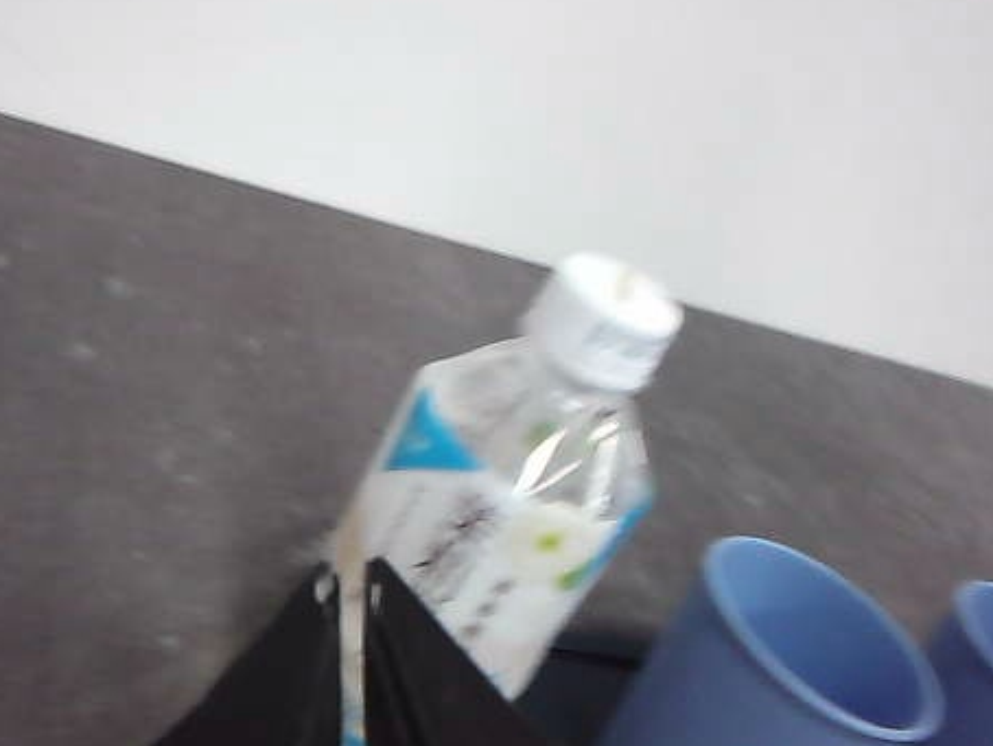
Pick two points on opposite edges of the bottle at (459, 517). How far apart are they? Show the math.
Physical size ≈ 6.0 cm
Endpoints: (374, 459), (580, 600)
Size in the image = √((580 - 374)² + (600 - 459)²) = 250 px
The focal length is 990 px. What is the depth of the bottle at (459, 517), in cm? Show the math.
Distance from the camera = focal length × physical size / size in the image = 990 × 6.0 / 250 = 23.8 cm
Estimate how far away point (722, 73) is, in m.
0.76
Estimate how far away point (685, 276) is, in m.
0.86
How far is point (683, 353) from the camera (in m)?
0.79
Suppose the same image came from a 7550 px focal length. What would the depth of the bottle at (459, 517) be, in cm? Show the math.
Distance from the camera = focal length × physical size / size in the image = 7550 × 6.0 / 250 = 181.2 cm
